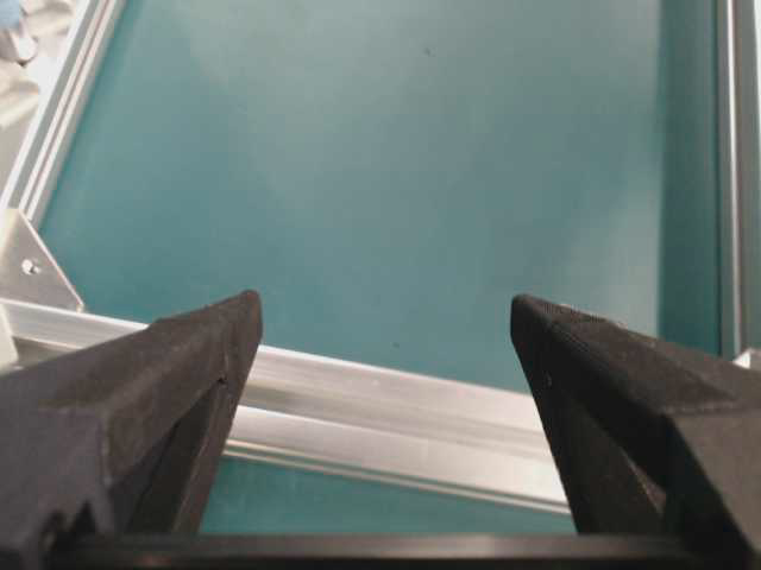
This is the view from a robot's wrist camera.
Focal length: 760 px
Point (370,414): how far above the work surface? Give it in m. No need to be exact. About 0.03m.
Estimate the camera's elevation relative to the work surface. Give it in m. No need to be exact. About 0.24m.
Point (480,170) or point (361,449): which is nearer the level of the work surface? Point (480,170).
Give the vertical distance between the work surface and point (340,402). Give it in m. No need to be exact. About 0.03m.
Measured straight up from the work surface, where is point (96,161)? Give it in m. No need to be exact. About 0.00m.
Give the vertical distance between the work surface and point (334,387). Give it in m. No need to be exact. About 0.03m.
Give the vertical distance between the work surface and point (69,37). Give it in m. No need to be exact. About 0.03m.
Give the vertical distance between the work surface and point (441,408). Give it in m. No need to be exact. About 0.03m.
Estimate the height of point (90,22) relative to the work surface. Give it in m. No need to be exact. About 0.02m.
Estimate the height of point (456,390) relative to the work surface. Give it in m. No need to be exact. About 0.03m.
